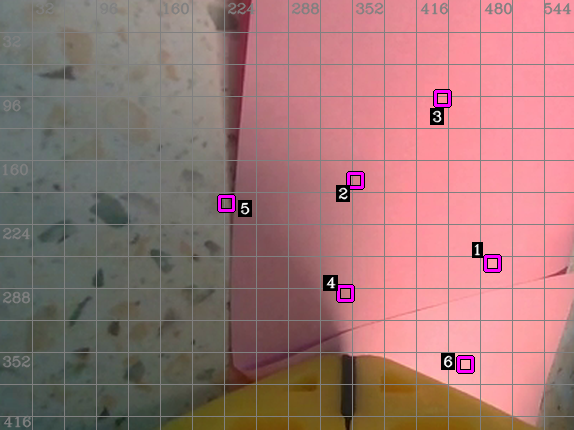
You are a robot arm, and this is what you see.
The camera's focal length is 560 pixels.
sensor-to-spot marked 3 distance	0.09 m.
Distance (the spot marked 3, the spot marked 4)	0.04 m.
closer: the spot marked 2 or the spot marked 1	The spot marked 2.
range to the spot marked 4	0.09 m.
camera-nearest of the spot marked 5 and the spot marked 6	The spot marked 5.
